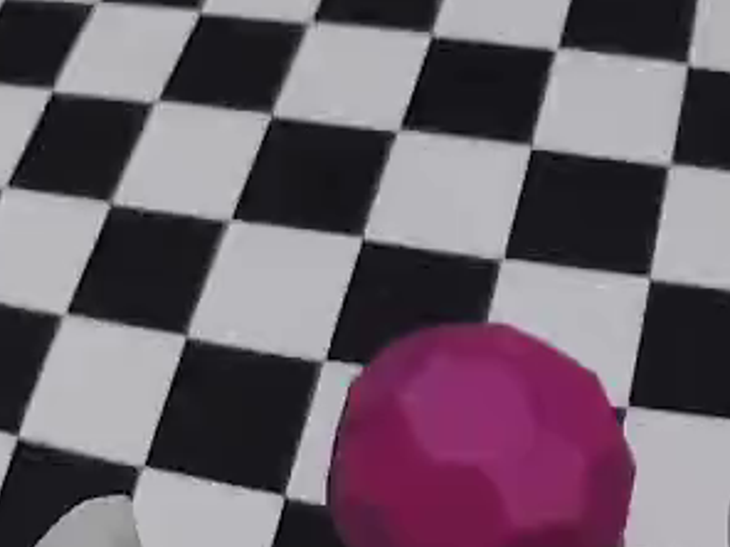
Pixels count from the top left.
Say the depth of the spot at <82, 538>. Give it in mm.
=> 113 millimetres.
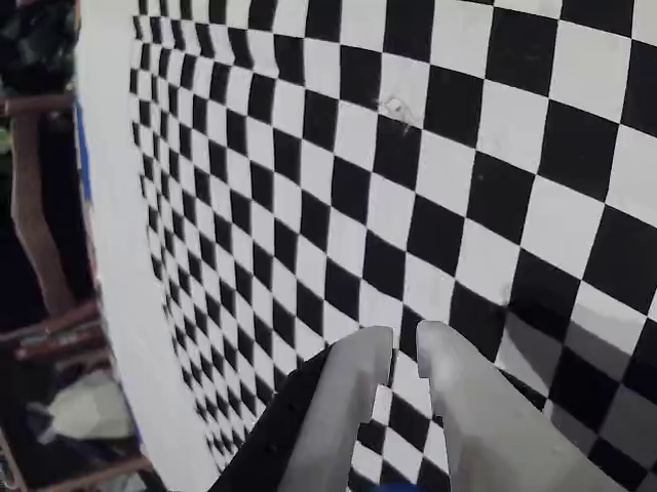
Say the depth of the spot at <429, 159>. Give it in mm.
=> 164 millimetres.
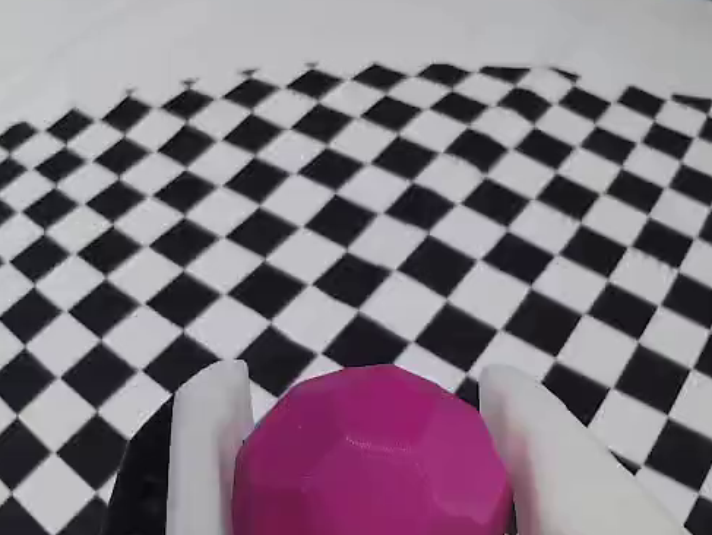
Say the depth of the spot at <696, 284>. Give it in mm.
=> 257 millimetres.
